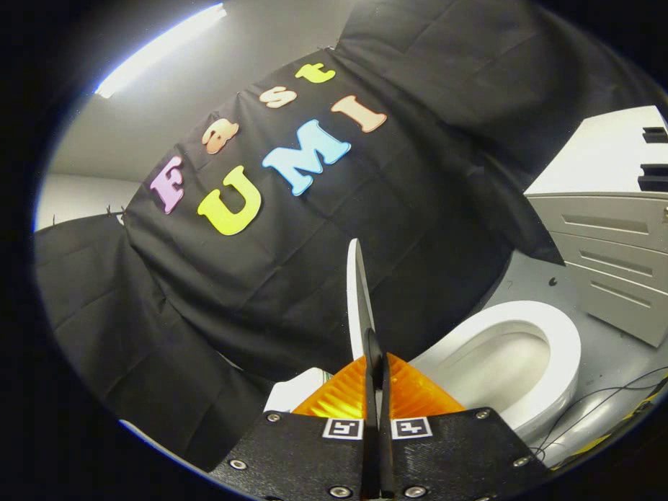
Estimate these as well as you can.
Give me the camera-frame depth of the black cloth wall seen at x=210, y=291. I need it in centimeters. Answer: 102.2 cm.
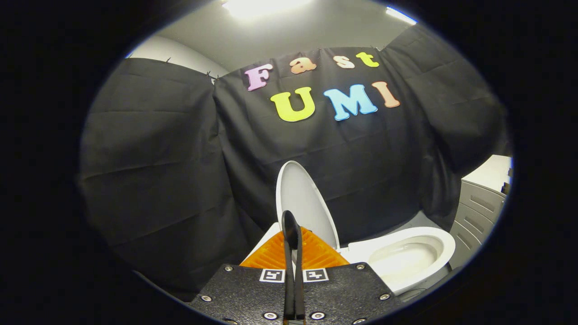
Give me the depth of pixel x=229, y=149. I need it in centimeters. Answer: 106.4 cm.
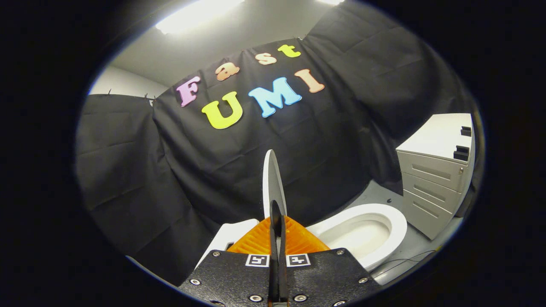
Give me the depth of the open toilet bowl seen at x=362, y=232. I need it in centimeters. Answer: 38.9 cm.
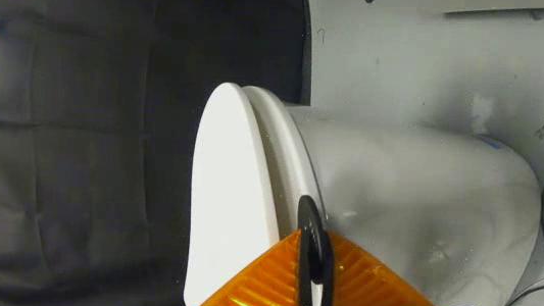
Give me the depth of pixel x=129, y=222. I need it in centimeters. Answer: 93.8 cm.
